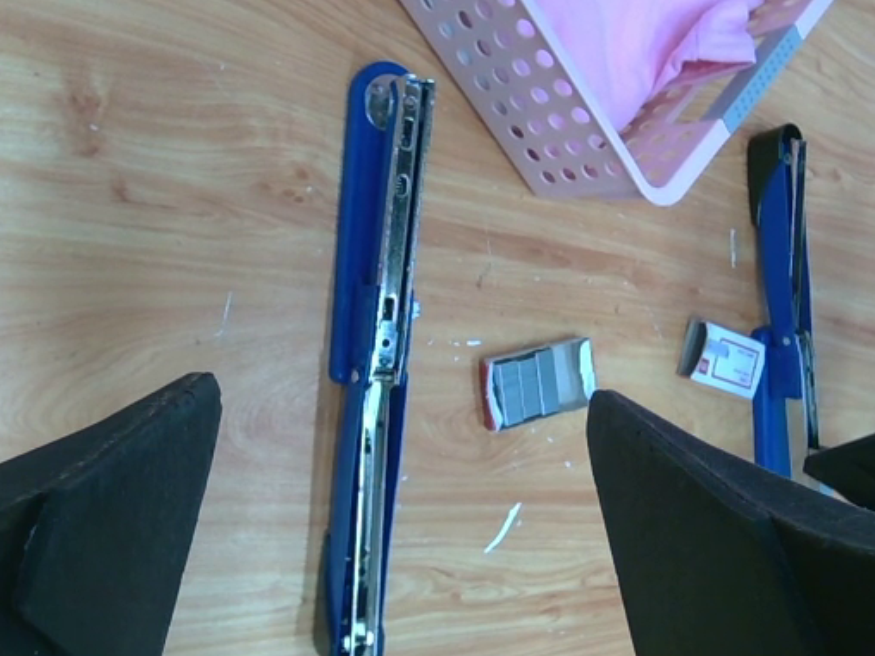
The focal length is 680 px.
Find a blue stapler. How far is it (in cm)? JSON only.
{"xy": [390, 104], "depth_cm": 30.4}
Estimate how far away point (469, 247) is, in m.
0.354
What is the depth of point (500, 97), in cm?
32.2
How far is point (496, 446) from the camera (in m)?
0.370
